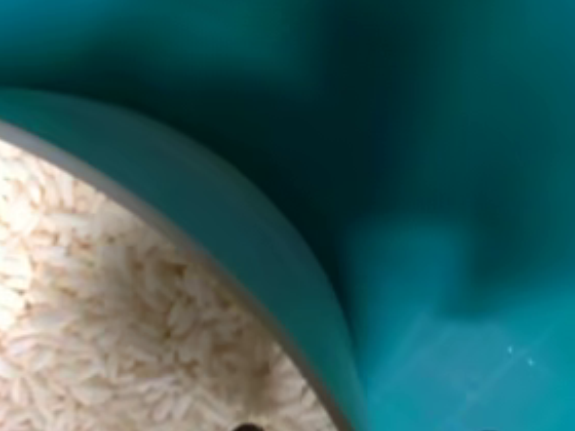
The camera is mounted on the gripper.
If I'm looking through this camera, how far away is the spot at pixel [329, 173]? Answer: 4.3 inches
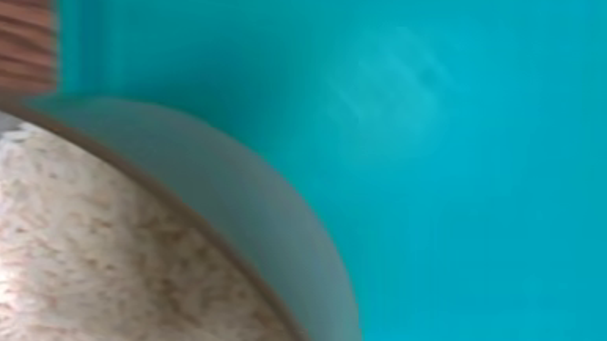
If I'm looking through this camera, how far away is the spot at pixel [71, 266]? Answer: 5.0 inches
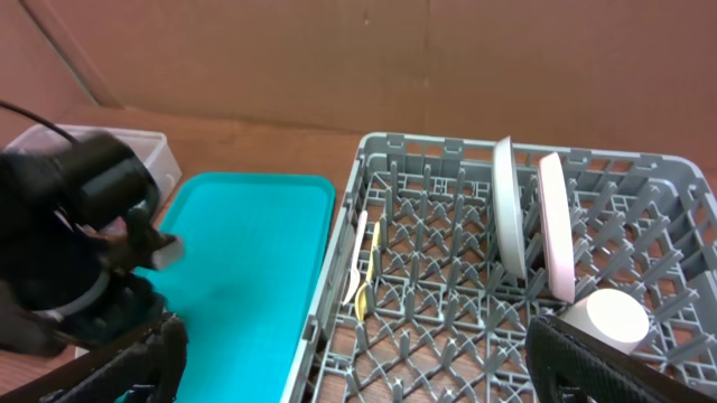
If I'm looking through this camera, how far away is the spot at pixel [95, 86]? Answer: 35.6 inches
